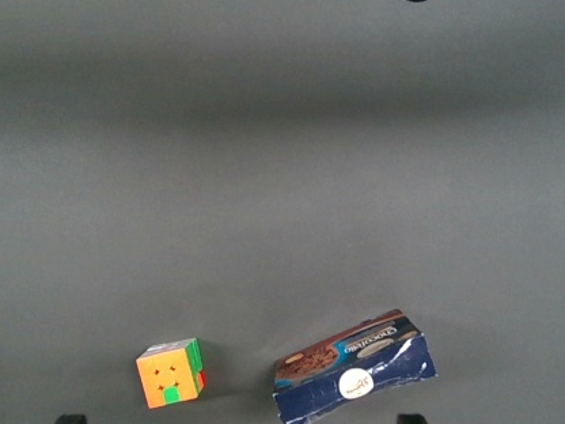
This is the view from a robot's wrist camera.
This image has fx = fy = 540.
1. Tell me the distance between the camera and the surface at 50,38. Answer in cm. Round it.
62
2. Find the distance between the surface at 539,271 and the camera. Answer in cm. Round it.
62
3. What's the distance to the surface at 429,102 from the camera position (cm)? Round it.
62
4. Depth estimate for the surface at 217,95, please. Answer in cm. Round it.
62
